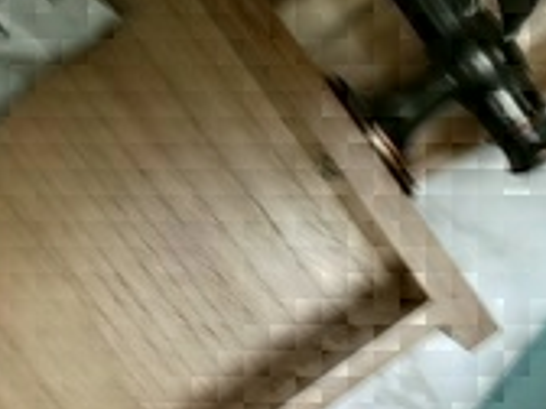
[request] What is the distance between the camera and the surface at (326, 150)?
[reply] roughly 0.306 meters
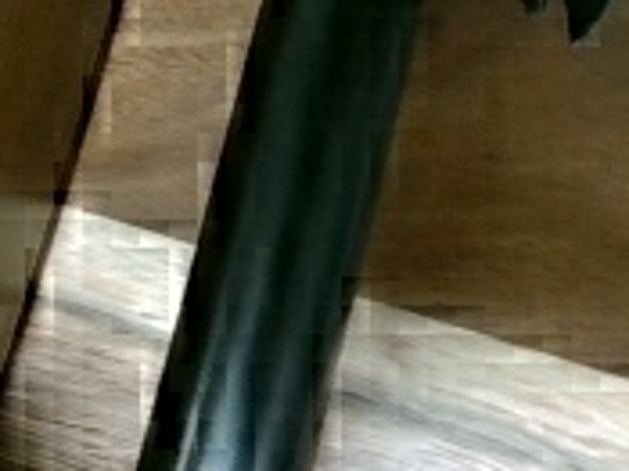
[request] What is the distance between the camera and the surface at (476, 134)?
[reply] roughly 0.208 meters
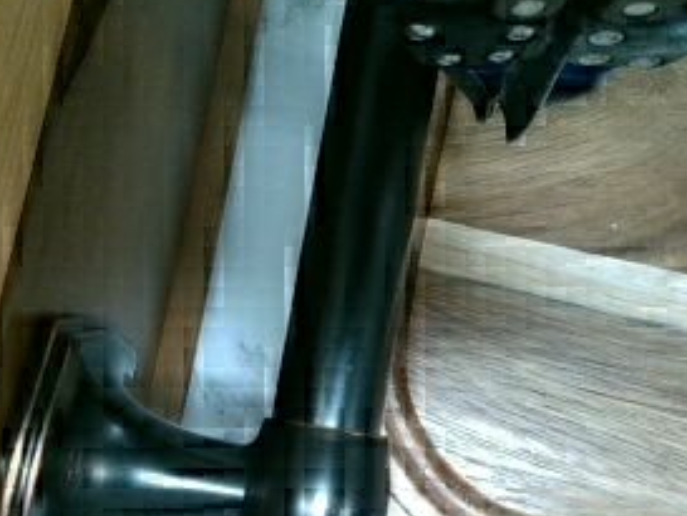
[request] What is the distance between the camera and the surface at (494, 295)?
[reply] roughly 0.199 meters
